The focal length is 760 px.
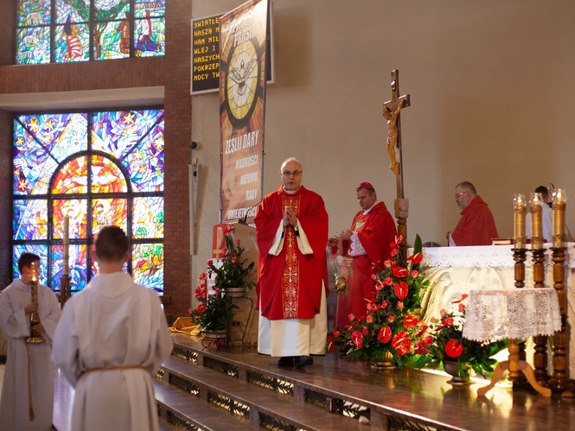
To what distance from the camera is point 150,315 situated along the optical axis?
342 cm

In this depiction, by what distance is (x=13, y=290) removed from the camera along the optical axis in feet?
19.9

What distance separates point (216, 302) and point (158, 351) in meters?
4.68

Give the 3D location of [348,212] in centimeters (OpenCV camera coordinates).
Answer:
(88, -5, 1104)

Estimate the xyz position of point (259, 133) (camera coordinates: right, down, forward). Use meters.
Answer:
(-0.32, -0.96, 8.83)

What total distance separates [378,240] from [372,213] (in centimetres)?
32

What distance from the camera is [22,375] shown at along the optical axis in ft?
19.3

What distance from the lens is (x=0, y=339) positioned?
37.3 ft

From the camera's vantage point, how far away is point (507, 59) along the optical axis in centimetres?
1015

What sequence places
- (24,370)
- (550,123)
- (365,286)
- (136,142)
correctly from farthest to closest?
(136,142) > (550,123) > (365,286) > (24,370)

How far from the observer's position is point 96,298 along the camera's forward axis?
3.35m

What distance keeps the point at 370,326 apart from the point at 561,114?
4.75m

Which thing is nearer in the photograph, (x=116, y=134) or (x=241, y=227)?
(x=241, y=227)

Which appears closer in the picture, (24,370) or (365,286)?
(24,370)

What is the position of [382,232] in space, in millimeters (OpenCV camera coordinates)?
(928, 169, 7362)

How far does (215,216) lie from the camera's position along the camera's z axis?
12.3 metres

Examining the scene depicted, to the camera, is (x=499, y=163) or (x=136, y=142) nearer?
(x=499, y=163)

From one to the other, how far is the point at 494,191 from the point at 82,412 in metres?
7.67

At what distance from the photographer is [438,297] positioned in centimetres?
622

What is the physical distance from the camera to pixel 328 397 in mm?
5250

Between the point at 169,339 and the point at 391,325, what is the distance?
10.5 ft

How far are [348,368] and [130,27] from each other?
9279mm

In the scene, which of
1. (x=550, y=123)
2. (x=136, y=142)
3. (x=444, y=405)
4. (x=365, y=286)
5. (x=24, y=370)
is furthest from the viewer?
(x=136, y=142)
